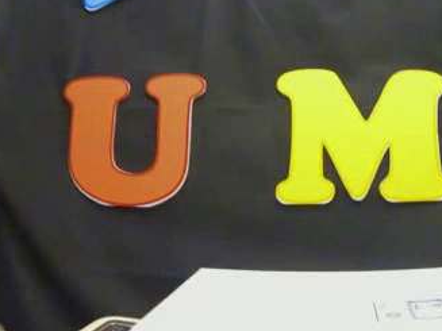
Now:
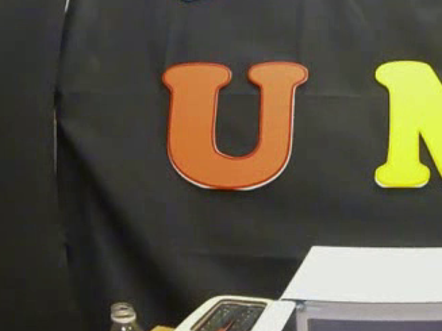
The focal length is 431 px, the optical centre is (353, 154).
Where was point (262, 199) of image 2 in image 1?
[161, 216]
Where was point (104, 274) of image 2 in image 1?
[17, 292]
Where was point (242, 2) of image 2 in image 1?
[144, 11]
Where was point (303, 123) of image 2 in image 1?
[201, 137]
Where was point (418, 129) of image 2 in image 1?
[322, 141]
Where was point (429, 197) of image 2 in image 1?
[335, 214]
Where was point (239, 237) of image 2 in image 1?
[140, 255]
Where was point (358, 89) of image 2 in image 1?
[259, 100]
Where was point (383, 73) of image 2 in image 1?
[285, 83]
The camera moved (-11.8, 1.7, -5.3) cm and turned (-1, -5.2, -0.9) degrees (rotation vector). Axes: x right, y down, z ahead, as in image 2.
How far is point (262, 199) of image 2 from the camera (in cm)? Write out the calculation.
Same point in image 1: (161, 216)
Lens distortion: too large to triangulate
Depth ~ 83.7 cm
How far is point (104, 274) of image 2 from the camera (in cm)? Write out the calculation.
Same point in image 1: (17, 292)
Lens distortion: too large to triangulate
Depth ~ 83.1 cm
